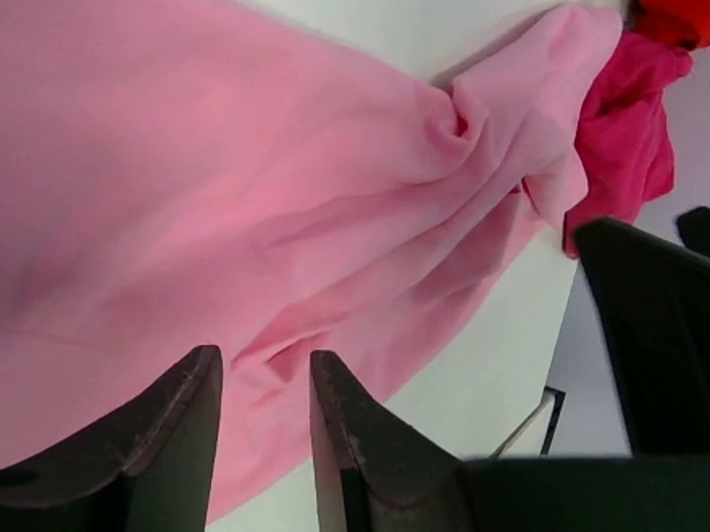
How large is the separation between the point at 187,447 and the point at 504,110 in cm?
26.6

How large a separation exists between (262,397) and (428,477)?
0.623 feet

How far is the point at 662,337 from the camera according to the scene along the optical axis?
0.193 metres

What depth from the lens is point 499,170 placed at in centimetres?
32.9

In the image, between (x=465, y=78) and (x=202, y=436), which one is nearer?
(x=202, y=436)

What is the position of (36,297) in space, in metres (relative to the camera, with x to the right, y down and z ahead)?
(-0.090, 0.009, 0.170)

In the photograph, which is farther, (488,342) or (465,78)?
(488,342)

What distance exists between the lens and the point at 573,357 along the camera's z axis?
0.761m

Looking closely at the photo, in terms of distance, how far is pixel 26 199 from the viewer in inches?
6.30

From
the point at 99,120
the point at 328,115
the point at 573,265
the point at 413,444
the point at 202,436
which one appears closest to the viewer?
the point at 413,444

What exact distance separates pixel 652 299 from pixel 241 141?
13.6 centimetres

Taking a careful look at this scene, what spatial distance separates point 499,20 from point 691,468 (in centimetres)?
35.5

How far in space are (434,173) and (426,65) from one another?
53 millimetres

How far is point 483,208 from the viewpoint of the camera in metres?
0.336

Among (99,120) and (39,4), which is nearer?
(39,4)

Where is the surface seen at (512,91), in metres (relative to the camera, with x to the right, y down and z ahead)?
(0.079, -0.088, 0.332)

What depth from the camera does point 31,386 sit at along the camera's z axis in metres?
0.175

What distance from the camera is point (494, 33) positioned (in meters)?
0.355

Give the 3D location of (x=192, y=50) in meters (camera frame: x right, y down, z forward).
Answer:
(-0.047, -0.063, 0.181)

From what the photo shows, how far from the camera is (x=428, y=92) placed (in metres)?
0.294

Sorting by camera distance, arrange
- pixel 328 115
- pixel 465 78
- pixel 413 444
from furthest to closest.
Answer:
pixel 465 78, pixel 328 115, pixel 413 444

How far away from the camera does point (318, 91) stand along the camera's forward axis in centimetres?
22.6

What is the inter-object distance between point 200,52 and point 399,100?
0.363ft
